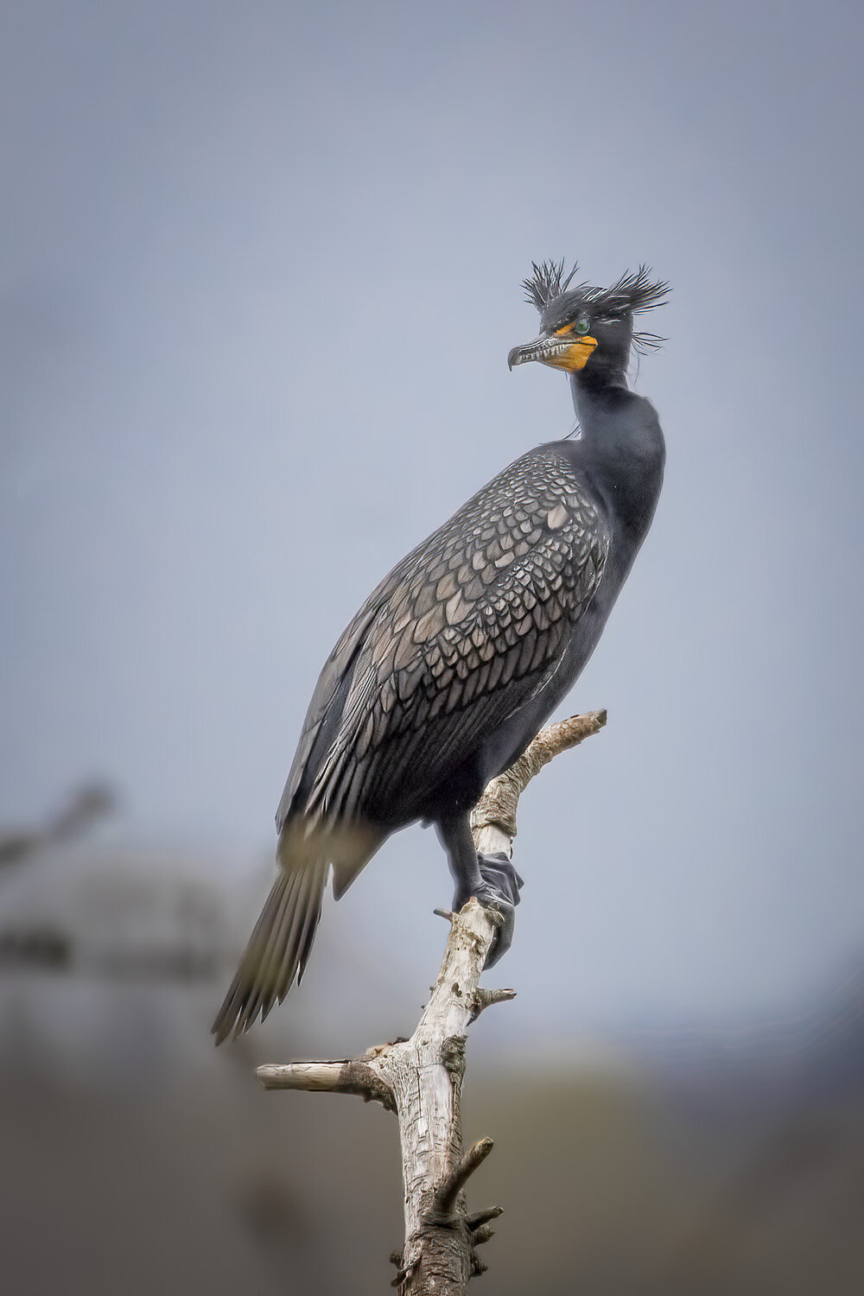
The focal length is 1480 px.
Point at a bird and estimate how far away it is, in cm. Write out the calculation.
Location: (472, 642)
Endpoints: (225, 1037), (666, 285)
Size in pixels = sqrt((666 - 225)**2 + (1037 - 285)**2) = 872 px
True size ~ 68.0 cm
Depth = focal length * true size / size in pixels = 1480 * 68.0 / 872 = 115.4 cm
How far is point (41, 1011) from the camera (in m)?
0.90
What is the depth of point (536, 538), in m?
1.16
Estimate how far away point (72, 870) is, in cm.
92.1
